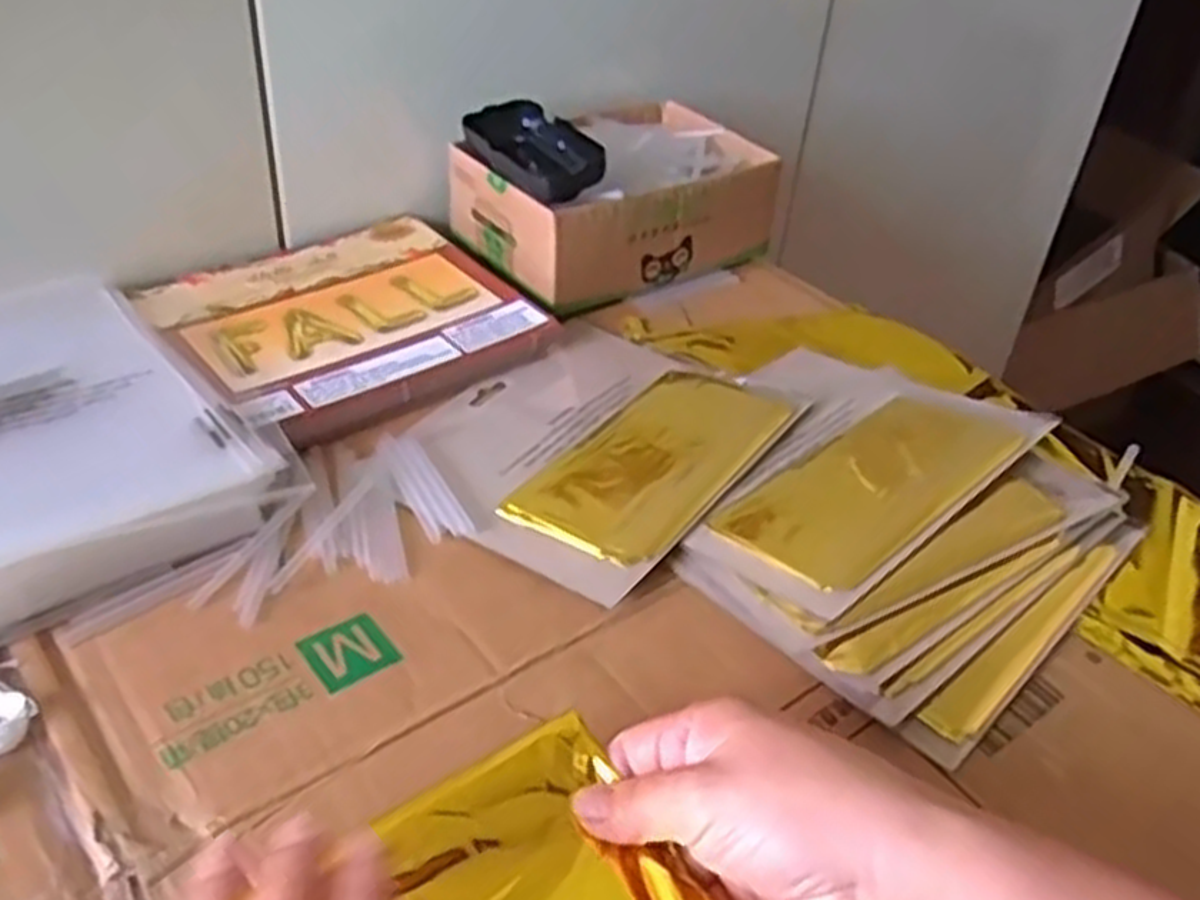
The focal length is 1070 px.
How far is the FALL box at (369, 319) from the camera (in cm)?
62.0
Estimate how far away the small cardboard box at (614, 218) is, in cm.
70.5
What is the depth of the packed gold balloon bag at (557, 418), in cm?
55.5
